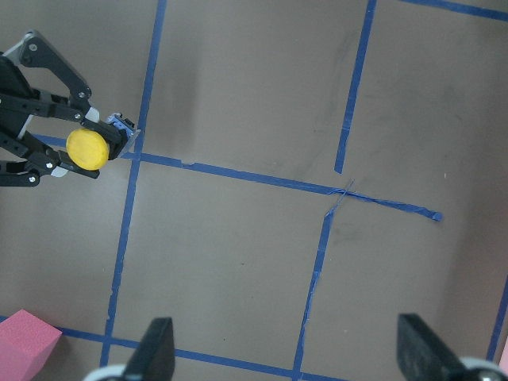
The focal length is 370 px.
Q1. to reach the yellow cap the gripper should move how much each direction in its frame
Options: left 16.2cm, down 8.0cm, forward 17.4cm | right 16.2cm, down 8.0cm, forward 17.4cm | left 16.2cm, up 8.0cm, forward 17.4cm | right 16.2cm, up 8.0cm, forward 17.4cm
A1. left 16.2cm, up 8.0cm, forward 17.4cm

